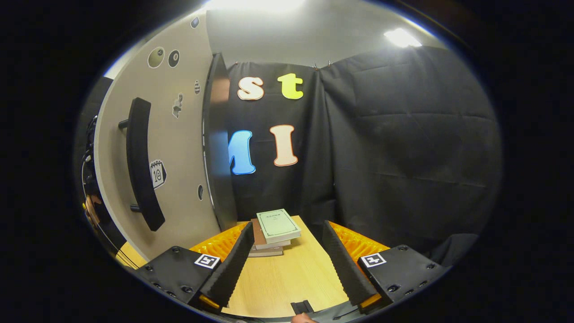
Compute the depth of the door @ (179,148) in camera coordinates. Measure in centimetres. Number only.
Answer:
21.6
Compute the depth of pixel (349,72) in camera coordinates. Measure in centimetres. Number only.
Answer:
72.6
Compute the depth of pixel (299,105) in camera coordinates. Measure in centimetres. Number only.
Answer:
96.0
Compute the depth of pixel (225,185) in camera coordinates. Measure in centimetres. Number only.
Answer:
53.9
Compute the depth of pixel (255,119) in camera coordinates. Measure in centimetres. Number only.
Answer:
86.6
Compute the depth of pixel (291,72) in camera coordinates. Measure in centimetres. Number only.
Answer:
93.4
